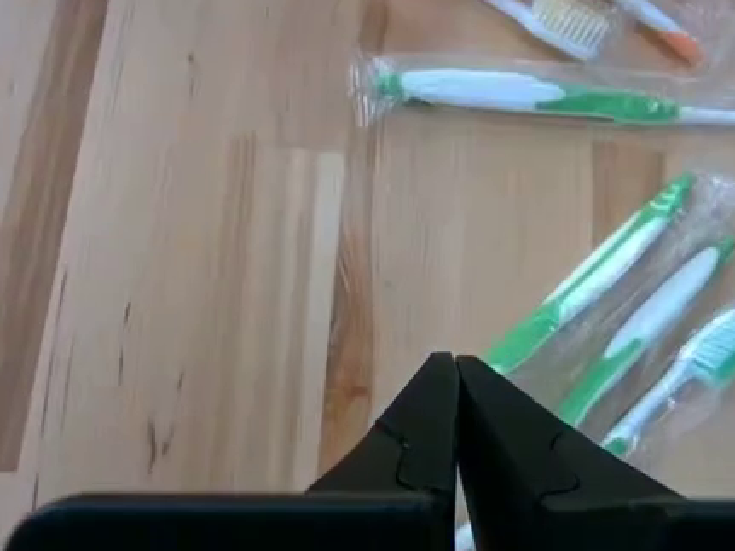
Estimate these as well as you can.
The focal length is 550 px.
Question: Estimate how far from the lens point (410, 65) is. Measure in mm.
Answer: 211 mm.

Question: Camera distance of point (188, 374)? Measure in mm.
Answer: 180 mm.

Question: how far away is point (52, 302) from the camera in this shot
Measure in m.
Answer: 0.180 m.

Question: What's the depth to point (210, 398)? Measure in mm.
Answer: 179 mm.

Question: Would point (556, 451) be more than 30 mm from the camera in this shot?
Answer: Yes.

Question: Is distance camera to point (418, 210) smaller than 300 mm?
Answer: Yes.

